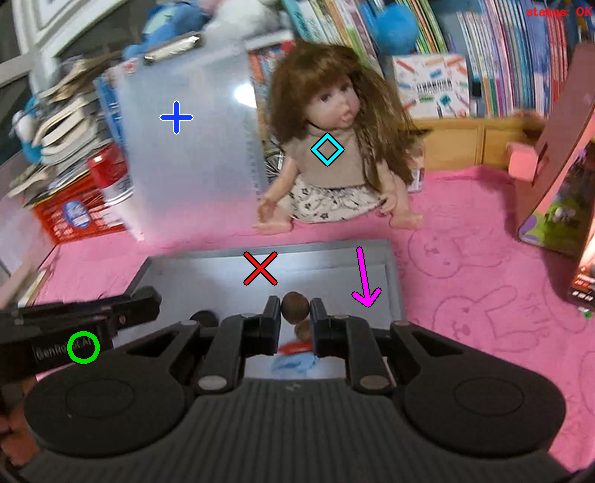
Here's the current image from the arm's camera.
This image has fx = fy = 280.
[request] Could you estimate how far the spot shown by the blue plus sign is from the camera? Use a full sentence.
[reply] Along the camera's viewing axis, the spot shown by the blue plus sign is 35.9 centimetres out.
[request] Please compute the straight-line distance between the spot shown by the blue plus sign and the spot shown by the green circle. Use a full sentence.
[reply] A straight line from the spot shown by the blue plus sign to the spot shown by the green circle would be 35.6 centimetres long.
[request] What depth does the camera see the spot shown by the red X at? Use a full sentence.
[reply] The spot shown by the red X has a depth from the camera of 30.2 centimetres.
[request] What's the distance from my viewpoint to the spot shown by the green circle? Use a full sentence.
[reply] In camera coordinates, the spot shown by the green circle has a depth of 9.9 centimetres.
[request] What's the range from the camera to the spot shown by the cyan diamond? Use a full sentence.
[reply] As far as I can tell, the spot shown by the cyan diamond is 32.4 centimetres from the camera.
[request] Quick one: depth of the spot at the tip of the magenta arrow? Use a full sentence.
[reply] From where the picture was taken, the spot at the tip of the magenta arrow is about 24.5 centimetres away.
